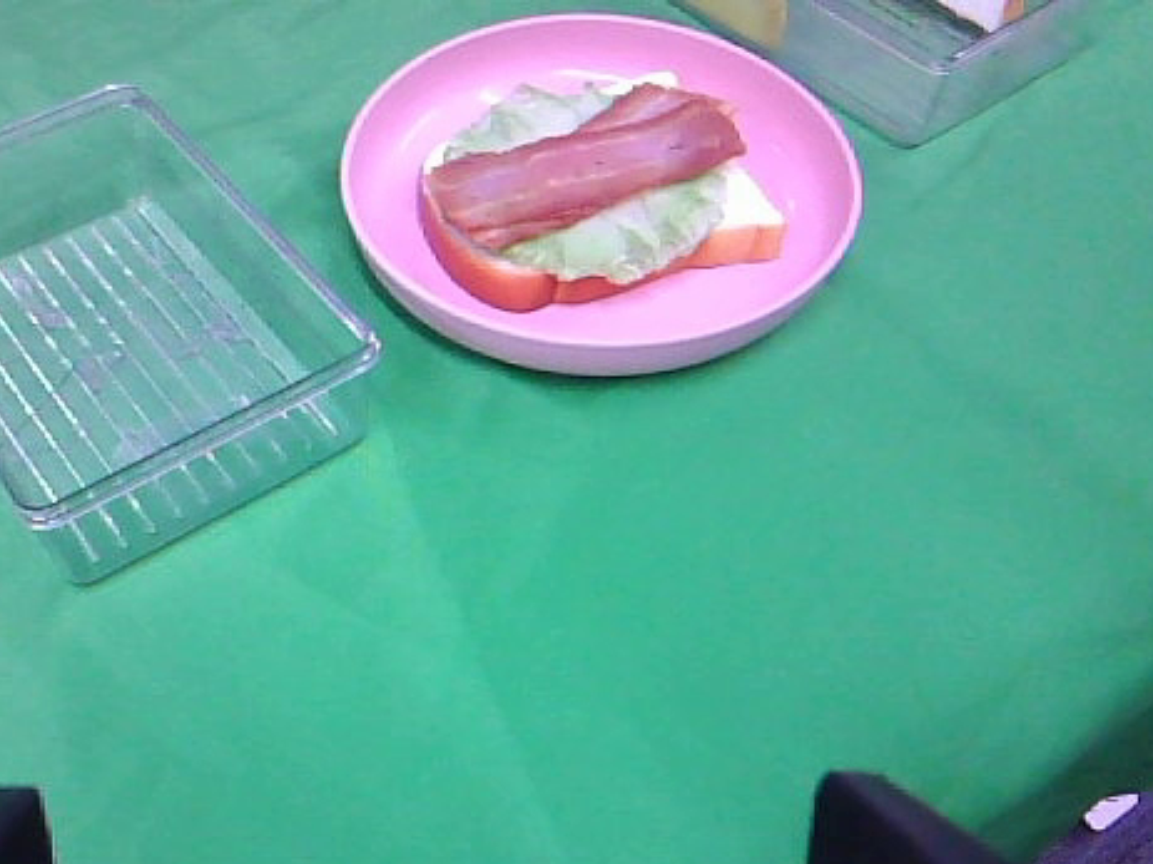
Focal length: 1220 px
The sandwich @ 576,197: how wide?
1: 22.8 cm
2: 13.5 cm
2: 13.5 cm
